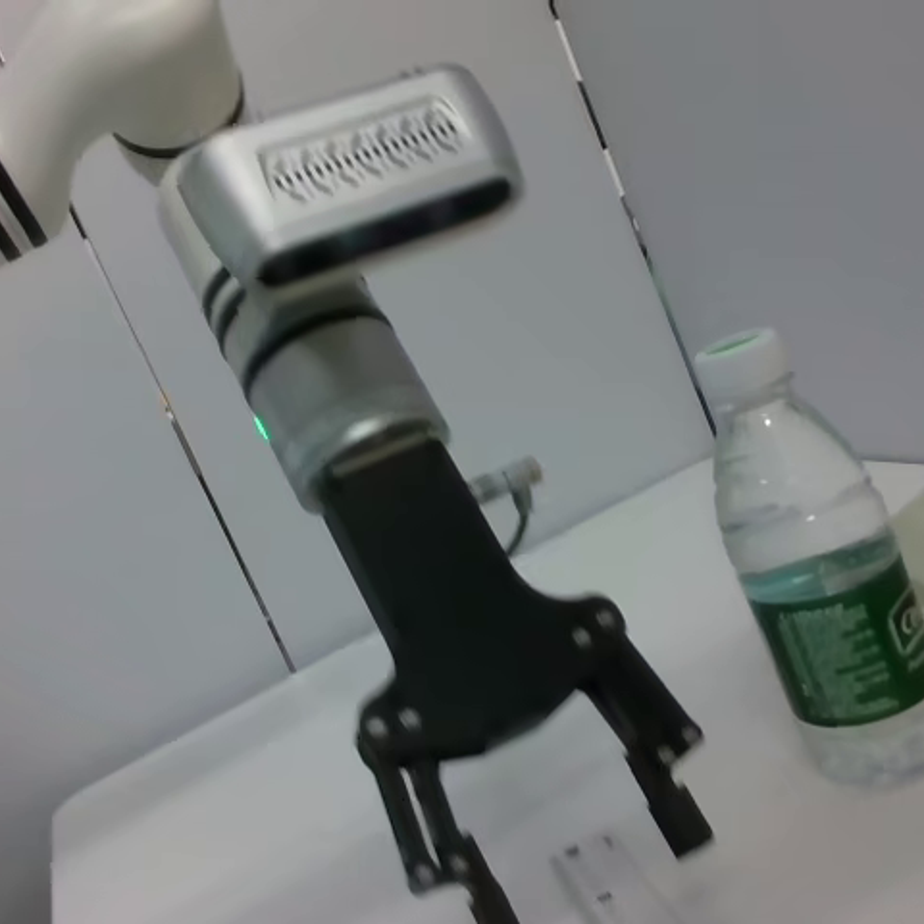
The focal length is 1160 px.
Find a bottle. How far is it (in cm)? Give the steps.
Location: (821, 576)
Edges: (733, 337), (900, 781)
Size in pixels = sqrt((900 - 733)^2 + (781 - 337)^2) = 474 px
Real size: about 18.0 cm
Distance = focal length * real size / size in pixels = 1160 * 18.0 / 474 = 44.1 cm
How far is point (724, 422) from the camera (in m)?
0.447
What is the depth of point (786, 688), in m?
0.464
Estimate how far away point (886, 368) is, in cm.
75.4
